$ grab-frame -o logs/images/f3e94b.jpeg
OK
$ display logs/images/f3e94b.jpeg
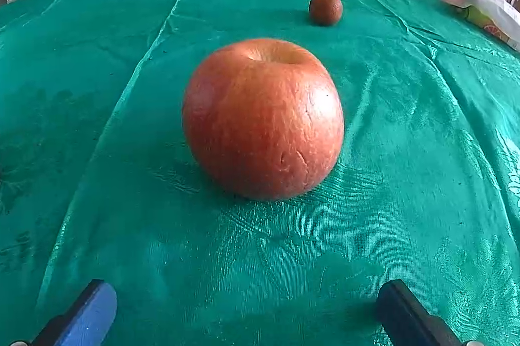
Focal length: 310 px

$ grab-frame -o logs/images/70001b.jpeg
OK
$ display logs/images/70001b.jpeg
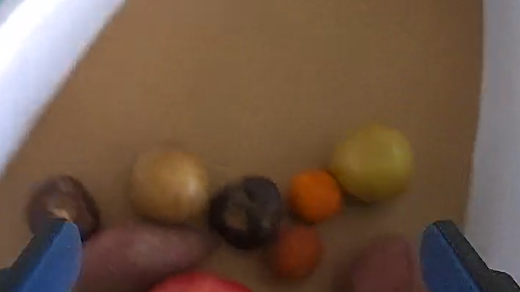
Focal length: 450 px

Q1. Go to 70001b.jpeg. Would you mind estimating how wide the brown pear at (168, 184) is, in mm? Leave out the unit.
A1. 43

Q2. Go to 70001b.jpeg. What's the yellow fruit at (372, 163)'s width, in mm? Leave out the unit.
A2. 46

